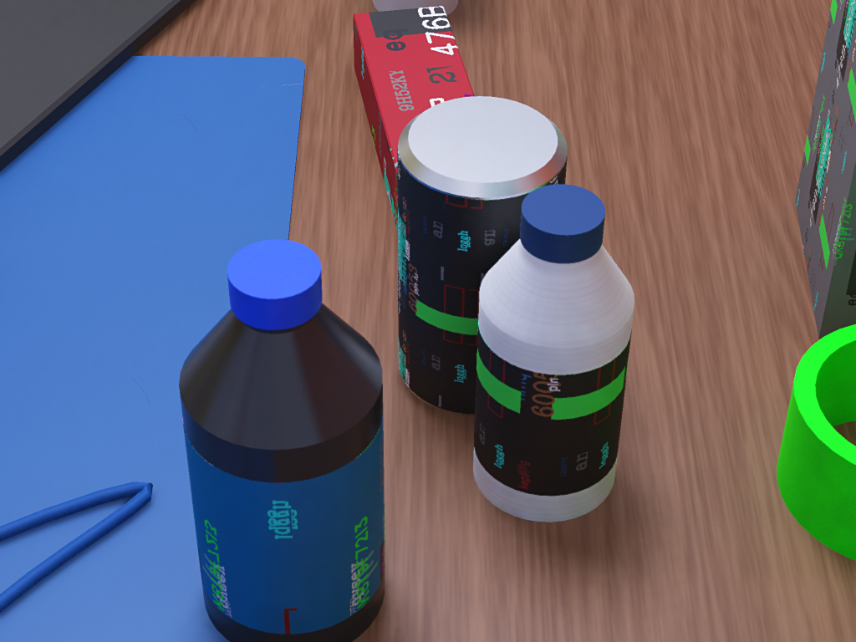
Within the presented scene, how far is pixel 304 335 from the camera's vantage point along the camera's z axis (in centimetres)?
56.2

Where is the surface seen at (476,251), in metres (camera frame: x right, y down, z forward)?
(0.018, -0.027, 0.671)

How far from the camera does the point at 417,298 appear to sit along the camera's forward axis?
0.70 m

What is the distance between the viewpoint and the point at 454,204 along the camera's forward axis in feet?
2.16

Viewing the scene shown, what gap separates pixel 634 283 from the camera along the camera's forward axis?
31.53 inches

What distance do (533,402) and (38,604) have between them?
0.658 ft

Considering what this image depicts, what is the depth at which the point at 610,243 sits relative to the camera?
82.3 centimetres

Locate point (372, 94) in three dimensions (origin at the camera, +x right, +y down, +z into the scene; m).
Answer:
(-0.028, -0.112, 0.866)

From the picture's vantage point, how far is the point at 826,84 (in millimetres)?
780

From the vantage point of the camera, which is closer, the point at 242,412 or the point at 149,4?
the point at 242,412

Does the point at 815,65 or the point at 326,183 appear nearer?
the point at 326,183

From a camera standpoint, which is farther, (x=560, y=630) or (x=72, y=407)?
(x=72, y=407)

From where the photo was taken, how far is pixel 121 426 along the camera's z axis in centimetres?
72.5

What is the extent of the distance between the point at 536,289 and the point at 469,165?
6.4cm

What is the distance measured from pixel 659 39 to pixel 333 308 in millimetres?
285

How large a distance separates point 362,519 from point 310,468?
4.2 cm

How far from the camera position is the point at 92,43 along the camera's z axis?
92.5 centimetres
